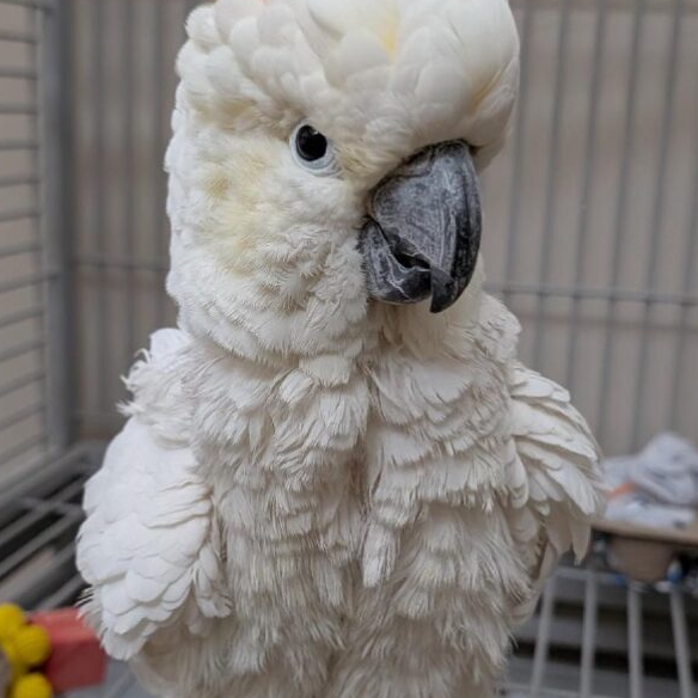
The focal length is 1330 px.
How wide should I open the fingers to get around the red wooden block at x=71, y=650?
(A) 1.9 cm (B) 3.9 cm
B
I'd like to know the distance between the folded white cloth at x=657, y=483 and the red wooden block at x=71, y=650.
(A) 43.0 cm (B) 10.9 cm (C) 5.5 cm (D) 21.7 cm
A
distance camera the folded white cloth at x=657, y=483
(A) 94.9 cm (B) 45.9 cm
A
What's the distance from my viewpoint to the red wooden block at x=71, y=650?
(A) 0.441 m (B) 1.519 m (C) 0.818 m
C
